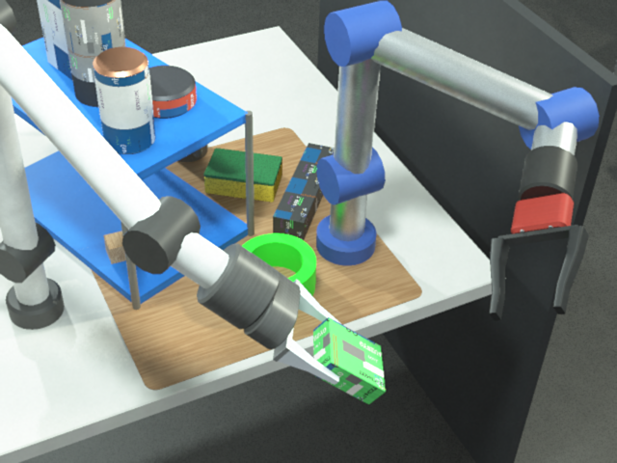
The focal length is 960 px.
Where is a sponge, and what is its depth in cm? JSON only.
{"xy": [232, 175], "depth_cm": 148.1}
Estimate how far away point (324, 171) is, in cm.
131.8
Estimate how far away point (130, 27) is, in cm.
305.9
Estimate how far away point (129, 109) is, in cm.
116.8
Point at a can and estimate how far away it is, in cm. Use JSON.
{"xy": [124, 99], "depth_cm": 115.7}
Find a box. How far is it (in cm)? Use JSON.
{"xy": [301, 195], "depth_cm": 145.1}
